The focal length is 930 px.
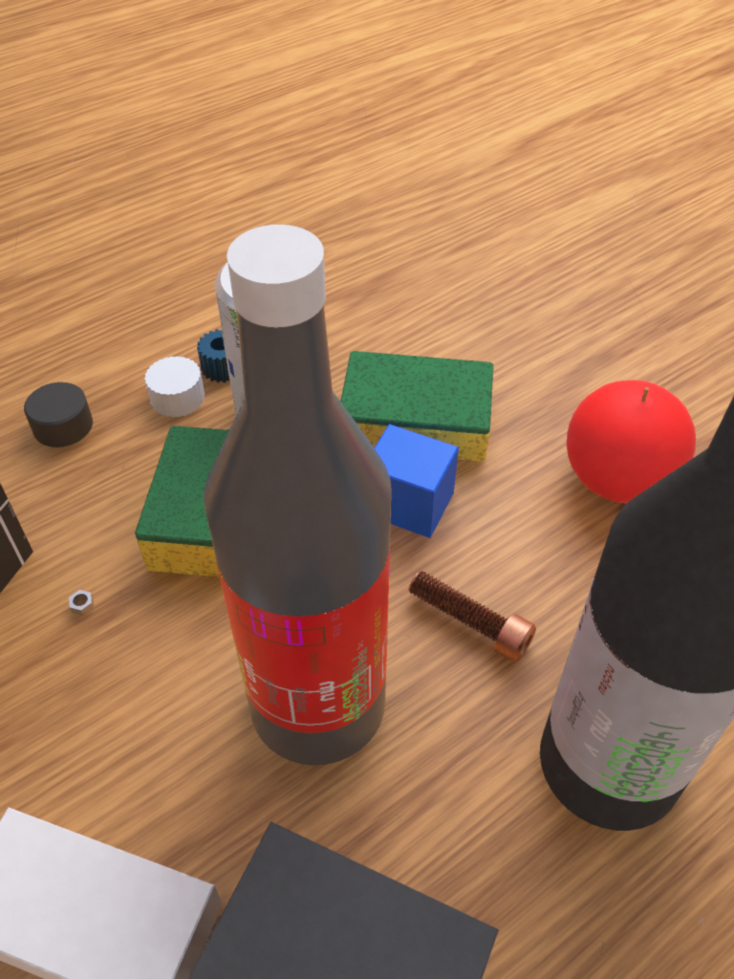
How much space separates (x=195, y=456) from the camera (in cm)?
58.5

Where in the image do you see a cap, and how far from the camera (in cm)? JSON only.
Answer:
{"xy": [175, 386], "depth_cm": 64.8}

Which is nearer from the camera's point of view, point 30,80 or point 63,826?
point 63,826

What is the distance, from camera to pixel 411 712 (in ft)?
1.691

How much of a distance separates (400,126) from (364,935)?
76.4cm

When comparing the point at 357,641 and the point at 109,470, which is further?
the point at 109,470

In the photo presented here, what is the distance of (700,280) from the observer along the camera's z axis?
0.757 meters

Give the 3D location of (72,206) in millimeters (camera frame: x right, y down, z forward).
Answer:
(-262, -252, 826)

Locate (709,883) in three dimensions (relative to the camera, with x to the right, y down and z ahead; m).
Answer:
(0.169, 0.194, 0.457)

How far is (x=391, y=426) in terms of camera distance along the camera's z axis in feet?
1.932

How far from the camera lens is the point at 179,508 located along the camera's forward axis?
0.559 meters

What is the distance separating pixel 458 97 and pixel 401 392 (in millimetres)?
468

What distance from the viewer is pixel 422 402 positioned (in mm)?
621

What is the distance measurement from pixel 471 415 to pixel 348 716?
0.236 metres

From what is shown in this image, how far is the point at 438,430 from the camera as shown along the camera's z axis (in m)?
0.614

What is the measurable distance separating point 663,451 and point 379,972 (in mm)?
338

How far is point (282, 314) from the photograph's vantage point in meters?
0.288

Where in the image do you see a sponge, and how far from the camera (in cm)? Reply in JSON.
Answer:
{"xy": [421, 398], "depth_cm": 62.4}

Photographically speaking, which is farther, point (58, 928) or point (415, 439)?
point (415, 439)
